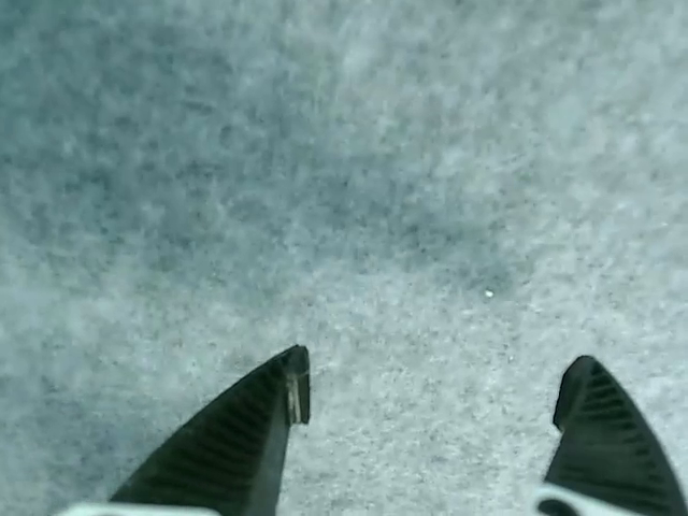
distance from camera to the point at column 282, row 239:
12.6 centimeters
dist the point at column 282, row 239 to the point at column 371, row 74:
4.6 centimeters
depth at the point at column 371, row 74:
11.0 centimeters
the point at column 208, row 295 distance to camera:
13.2 centimeters
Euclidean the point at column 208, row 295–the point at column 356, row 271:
4.1 centimeters
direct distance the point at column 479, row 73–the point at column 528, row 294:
6.0 centimeters
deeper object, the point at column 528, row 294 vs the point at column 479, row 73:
the point at column 528, row 294
